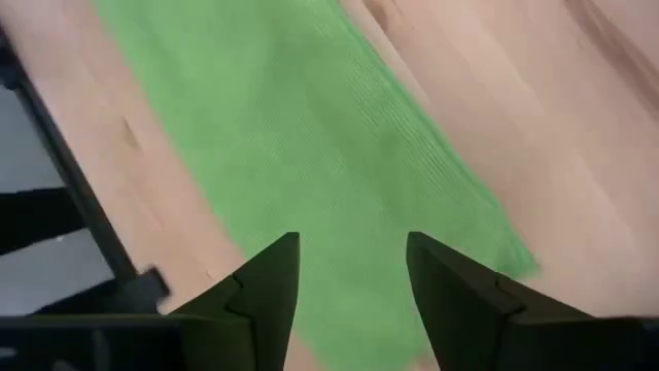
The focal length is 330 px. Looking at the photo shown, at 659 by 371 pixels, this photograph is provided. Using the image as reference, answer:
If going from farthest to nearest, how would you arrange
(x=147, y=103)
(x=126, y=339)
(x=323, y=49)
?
(x=147, y=103) → (x=323, y=49) → (x=126, y=339)

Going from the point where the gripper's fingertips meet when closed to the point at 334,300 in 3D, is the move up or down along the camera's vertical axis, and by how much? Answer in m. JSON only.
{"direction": "down", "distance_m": 0.054}

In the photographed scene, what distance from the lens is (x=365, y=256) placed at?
0.208m

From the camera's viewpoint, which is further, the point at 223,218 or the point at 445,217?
the point at 223,218

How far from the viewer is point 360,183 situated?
8.11 inches

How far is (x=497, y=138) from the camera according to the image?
7.35 inches

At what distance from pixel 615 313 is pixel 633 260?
0.100 feet

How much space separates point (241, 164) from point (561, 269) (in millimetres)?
201

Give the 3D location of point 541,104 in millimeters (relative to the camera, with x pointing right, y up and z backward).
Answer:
(117, 45, -181)

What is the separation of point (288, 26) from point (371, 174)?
0.109 meters

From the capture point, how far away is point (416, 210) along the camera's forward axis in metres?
0.197

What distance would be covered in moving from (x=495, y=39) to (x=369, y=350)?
0.199m

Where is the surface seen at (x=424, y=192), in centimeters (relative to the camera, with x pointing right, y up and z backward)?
(5.7, -0.3, -19.6)

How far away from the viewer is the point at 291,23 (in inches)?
8.36

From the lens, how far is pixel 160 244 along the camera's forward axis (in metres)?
0.242

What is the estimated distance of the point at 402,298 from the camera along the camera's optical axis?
0.204 metres

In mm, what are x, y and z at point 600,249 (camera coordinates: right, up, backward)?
(147, -34, -177)

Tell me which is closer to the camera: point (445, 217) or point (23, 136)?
point (445, 217)

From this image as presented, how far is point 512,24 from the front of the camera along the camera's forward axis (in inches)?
7.19

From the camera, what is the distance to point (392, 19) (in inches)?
7.75

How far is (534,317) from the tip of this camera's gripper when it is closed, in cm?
5.8

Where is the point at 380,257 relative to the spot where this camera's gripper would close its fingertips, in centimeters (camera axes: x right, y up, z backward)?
(2.2, -2.4, -9.6)

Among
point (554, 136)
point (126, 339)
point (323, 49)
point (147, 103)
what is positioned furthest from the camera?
point (147, 103)

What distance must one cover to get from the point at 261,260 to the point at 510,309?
54 millimetres

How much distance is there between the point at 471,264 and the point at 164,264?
22.5 centimetres

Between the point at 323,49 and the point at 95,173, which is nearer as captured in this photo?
the point at 323,49

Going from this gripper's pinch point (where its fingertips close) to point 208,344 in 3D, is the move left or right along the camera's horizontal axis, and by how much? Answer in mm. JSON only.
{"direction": "left", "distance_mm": 25}
